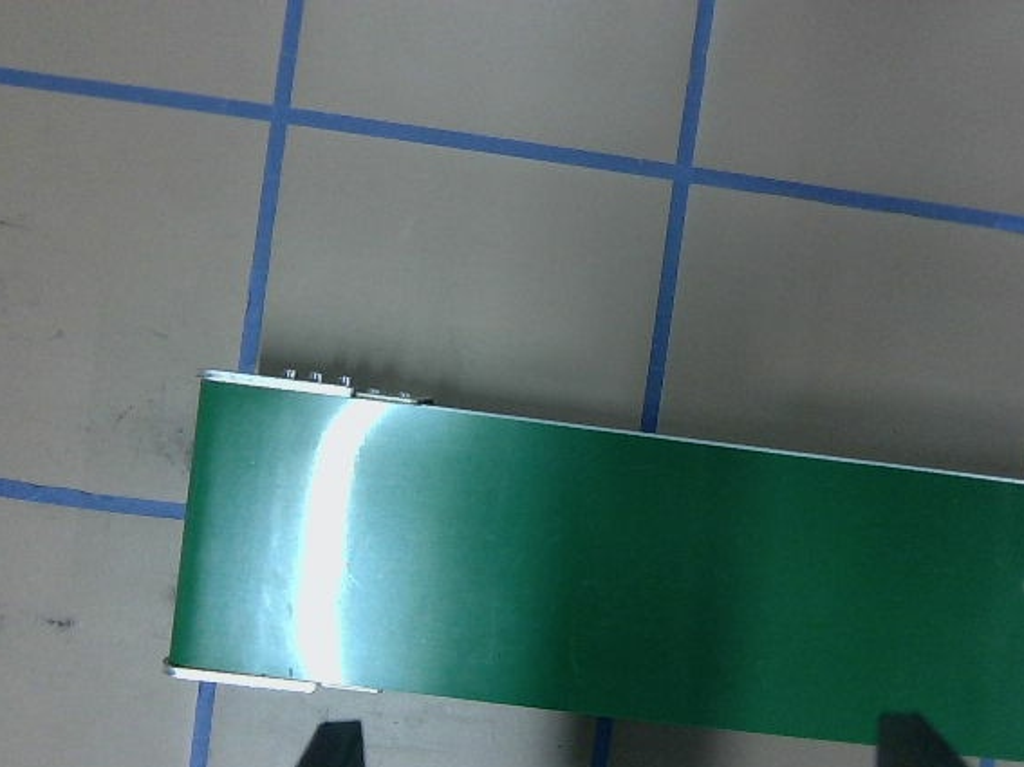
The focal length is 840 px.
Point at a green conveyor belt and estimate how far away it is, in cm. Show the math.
Location: (376, 545)
Endpoints: (644, 718), (675, 440)
Size in the image = sqrt((675 - 644)^2 + (718 - 440)^2) = 280 px
Actual size ≈ 14.7 cm
Distance from the camera = focal length * actual size / size in the image = 840 * 14.7 / 280 = 44.1 cm
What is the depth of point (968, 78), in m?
0.509
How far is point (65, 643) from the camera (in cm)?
50.2
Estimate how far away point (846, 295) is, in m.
0.511
